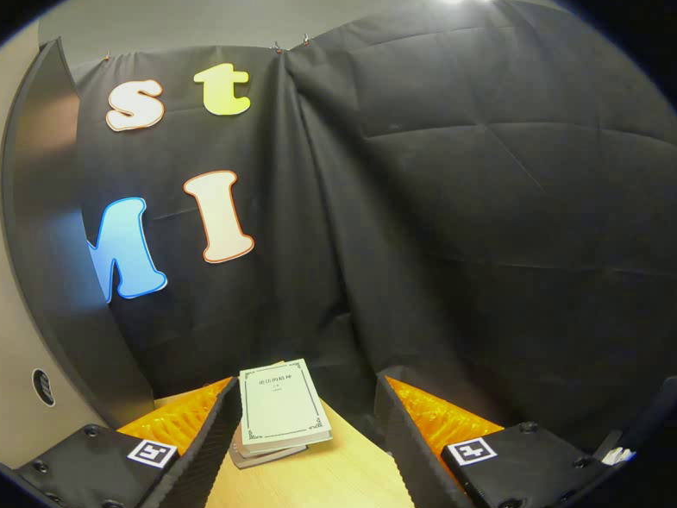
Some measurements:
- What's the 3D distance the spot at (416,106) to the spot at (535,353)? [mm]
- 813 millimetres
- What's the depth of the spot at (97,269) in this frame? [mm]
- 509 millimetres
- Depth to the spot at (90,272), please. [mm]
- 361 millimetres
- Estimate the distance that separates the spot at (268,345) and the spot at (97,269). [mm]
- 614 millimetres
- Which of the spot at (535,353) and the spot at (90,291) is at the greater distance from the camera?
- The spot at (535,353)
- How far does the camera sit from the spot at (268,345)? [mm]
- 874 millimetres
